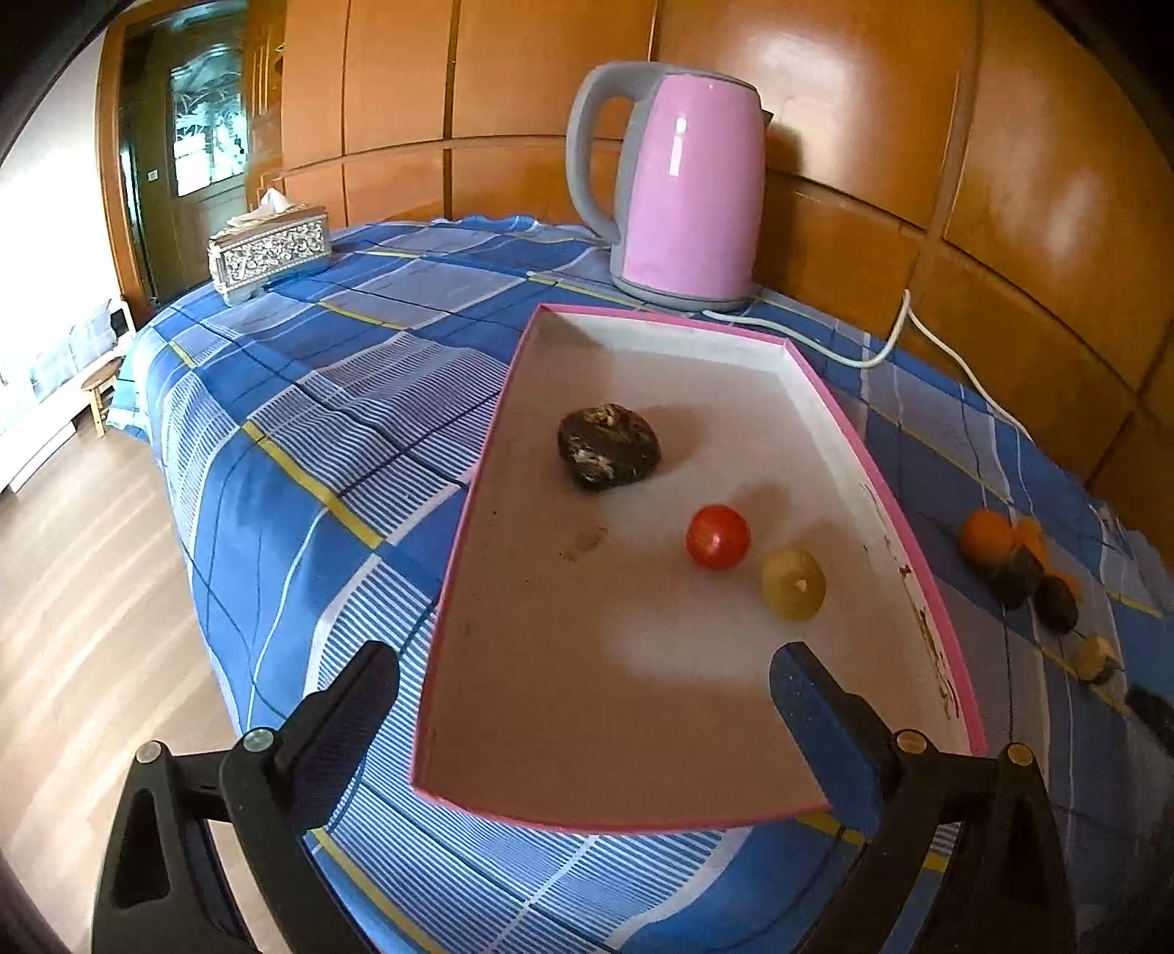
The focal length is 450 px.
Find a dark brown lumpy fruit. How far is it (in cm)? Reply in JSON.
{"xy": [608, 456], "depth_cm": 19.5}
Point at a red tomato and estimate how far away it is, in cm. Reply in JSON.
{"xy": [717, 537], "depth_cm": 16.7}
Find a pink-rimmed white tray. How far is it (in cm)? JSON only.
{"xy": [902, 535], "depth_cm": 17.0}
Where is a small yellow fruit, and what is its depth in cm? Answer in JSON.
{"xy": [793, 585], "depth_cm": 15.3}
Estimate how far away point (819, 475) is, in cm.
23.1
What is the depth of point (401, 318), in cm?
35.2
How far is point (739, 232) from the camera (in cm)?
34.2
